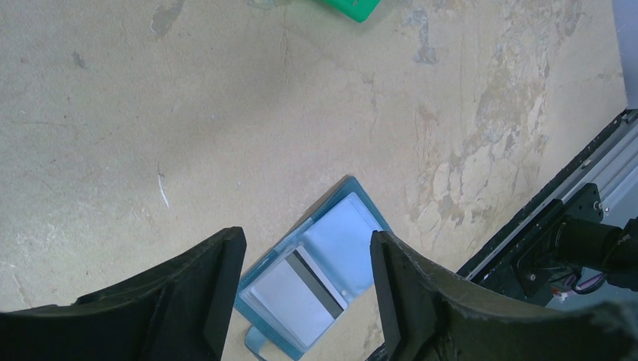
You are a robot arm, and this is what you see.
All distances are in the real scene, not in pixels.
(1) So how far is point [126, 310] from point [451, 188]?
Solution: approx 36.7 cm
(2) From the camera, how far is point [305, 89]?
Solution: It's 28.7 cm away.
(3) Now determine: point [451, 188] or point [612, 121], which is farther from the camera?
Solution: Probably point [612, 121].
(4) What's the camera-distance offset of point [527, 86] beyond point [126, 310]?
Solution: Point [527, 86] is farther by 35.3 cm.
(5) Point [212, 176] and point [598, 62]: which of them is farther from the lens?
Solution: Farther: point [598, 62]
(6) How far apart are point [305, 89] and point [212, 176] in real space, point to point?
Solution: They're about 10.9 cm apart.
